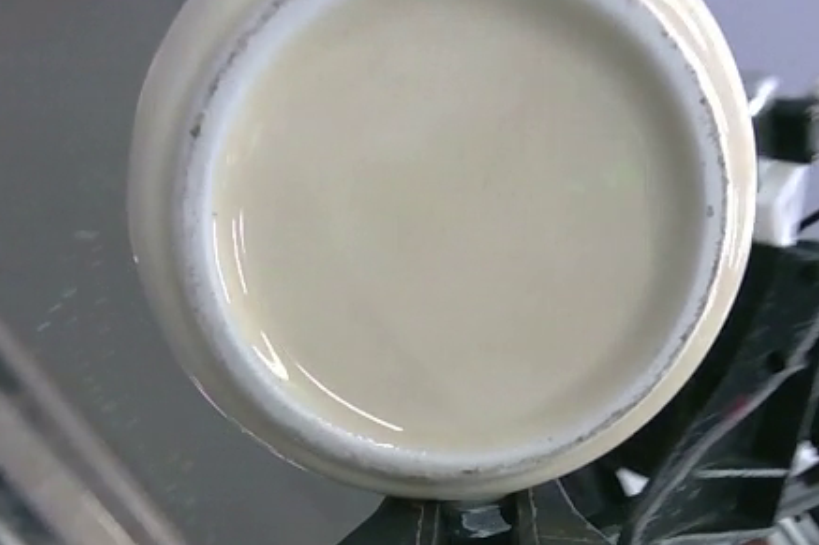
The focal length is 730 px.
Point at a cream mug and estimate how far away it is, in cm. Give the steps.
Location: (443, 158)
Edges: (130, 211), (752, 211)
Apparent span = 752 - 130 = 622 px
Physical span ≈ 8.3 cm
Depth = focal length · physical span / apparent span = 730 · 8.3 / 622 = 9.7 cm
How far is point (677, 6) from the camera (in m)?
0.090
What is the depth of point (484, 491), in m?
0.113
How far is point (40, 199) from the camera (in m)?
0.456
